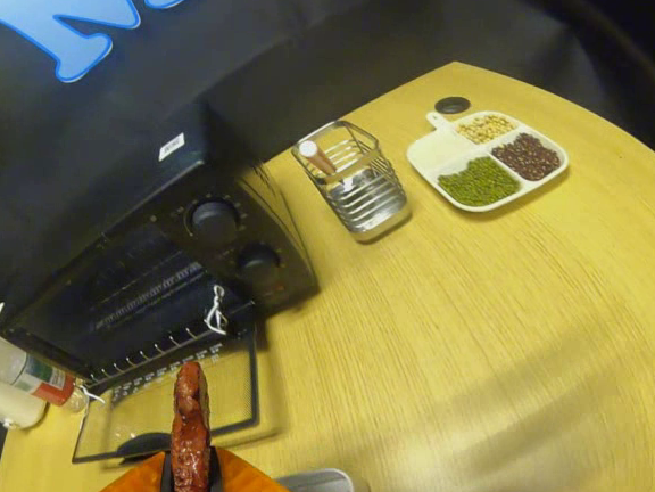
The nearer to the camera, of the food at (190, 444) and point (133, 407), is the food at (190, 444).
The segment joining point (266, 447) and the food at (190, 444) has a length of 20.1 centimetres.
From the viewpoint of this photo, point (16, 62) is 35.4 centimetres away.
